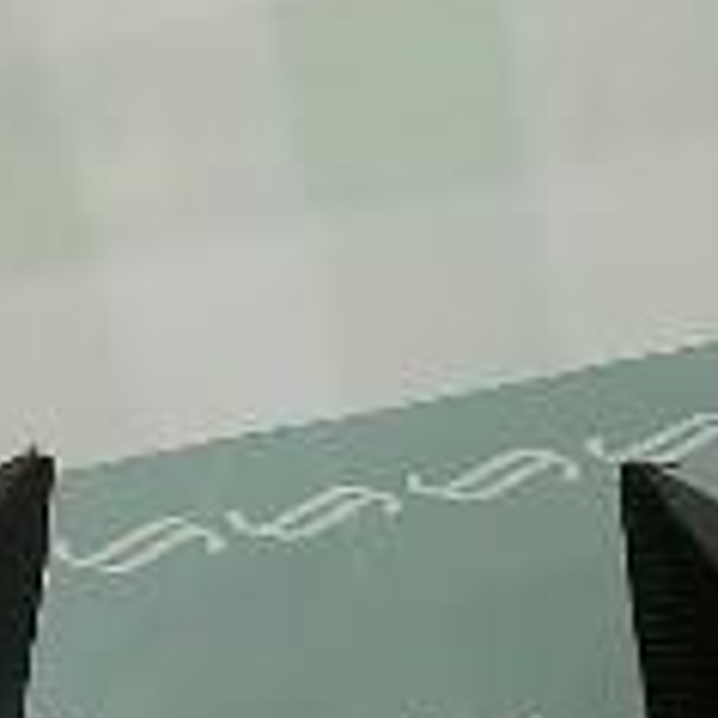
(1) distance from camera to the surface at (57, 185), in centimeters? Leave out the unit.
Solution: 25.9
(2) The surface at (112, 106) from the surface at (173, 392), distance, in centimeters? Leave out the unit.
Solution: 5.6
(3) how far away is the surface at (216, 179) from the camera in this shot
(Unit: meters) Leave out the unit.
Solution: 0.259
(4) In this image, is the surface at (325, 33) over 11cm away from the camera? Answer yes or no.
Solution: Yes
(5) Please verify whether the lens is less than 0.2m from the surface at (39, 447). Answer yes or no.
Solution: No
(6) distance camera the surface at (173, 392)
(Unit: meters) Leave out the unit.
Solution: 0.275
